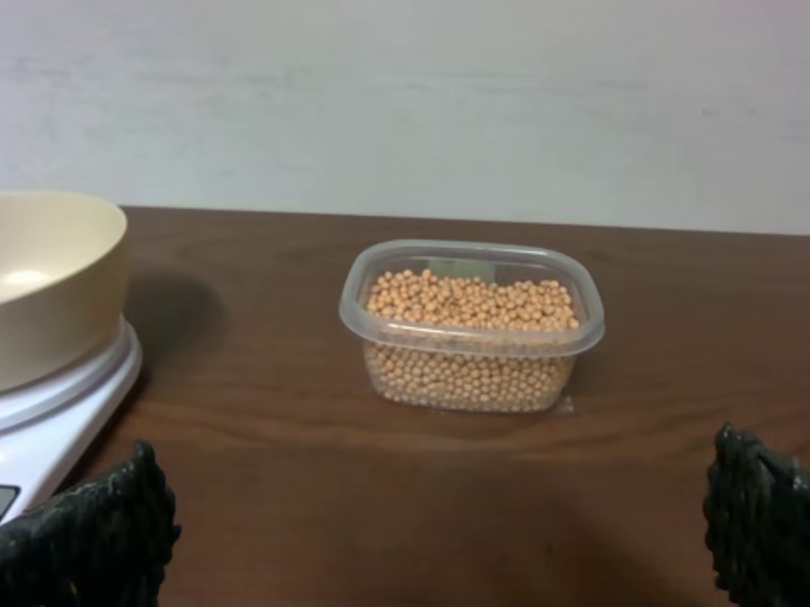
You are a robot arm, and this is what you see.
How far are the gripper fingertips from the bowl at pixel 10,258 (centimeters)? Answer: Close to 40.4cm.
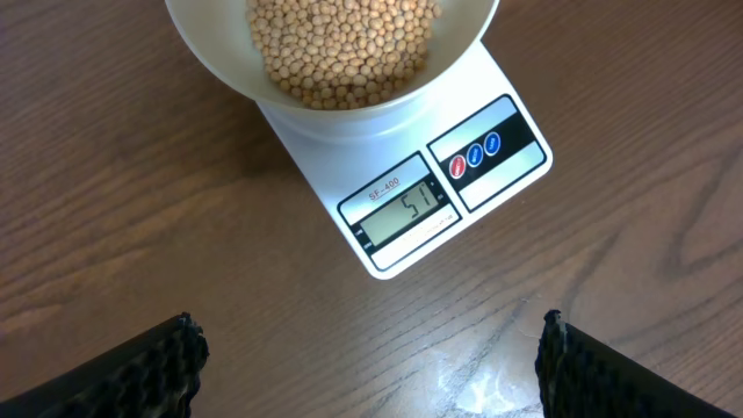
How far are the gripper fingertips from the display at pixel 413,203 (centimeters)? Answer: Close to 16.5cm.
